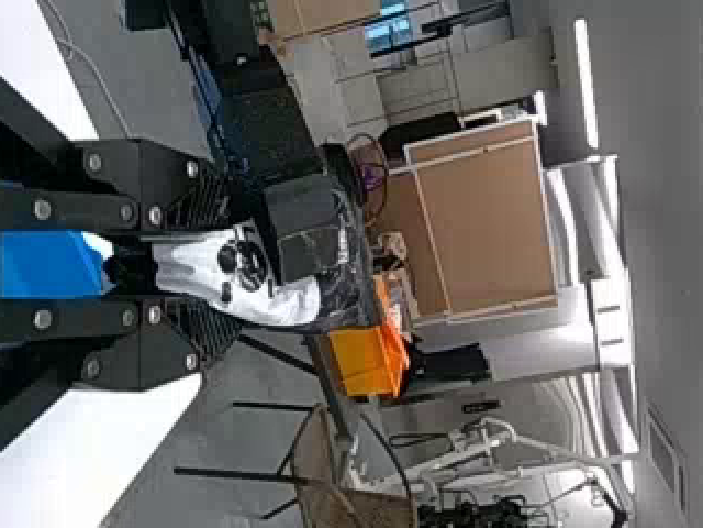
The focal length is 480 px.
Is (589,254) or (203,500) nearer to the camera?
(203,500)

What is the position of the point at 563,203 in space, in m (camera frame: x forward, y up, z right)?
(4.066, 0.538, 1.883)

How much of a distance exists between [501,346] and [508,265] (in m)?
1.602

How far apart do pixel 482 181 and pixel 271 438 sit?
2.160 m

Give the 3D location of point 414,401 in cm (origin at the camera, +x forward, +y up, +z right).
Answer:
(478.4, -138.8, 64.0)

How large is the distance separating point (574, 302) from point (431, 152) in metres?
2.373

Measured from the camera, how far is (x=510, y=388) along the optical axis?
475.4cm

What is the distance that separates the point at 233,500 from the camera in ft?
6.698

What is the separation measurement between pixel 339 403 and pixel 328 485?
0.548 metres

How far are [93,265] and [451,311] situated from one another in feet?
11.014

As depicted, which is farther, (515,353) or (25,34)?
(515,353)

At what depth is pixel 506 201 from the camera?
3329 mm

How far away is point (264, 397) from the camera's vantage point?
8.103 ft

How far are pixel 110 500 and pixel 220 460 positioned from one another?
5.328ft

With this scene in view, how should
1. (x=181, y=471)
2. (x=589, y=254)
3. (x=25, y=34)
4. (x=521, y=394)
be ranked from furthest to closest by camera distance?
(x=521, y=394), (x=589, y=254), (x=181, y=471), (x=25, y=34)

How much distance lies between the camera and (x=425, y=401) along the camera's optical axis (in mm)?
4787

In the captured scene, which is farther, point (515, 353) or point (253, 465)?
point (515, 353)

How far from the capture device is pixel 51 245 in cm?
47.9

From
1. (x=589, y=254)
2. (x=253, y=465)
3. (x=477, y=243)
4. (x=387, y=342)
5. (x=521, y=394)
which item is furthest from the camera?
(x=521, y=394)

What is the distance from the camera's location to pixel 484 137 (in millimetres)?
3233

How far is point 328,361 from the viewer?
4.408ft

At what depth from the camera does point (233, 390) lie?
7.391 feet

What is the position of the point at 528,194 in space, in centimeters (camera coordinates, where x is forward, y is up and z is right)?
(328.9, 49.4, 126.1)
